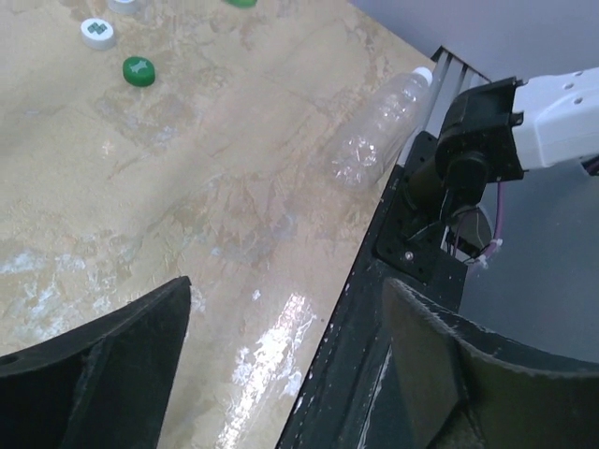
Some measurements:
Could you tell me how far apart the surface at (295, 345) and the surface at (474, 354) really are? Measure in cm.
roughly 26.1 cm

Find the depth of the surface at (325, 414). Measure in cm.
roughly 30.2 cm

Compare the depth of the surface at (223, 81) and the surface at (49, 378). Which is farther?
the surface at (223, 81)

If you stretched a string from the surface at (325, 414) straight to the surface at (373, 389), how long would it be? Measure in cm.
roughly 5.0 cm

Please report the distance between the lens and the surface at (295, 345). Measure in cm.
roughly 32.0 cm

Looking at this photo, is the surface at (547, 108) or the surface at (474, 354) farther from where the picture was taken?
the surface at (547, 108)

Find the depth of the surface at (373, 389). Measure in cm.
roughly 32.3 cm

